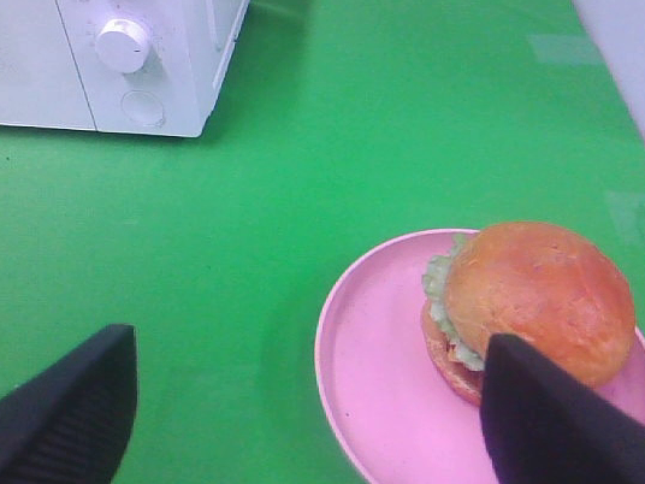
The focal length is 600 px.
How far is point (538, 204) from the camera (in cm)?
49.4
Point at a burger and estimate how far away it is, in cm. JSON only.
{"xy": [534, 281], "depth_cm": 31.8}
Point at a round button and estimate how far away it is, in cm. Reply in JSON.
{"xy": [122, 43], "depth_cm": 43.9}
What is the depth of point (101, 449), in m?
0.102
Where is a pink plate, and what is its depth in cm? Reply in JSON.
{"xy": [403, 428], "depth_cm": 36.3}
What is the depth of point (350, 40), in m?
0.652
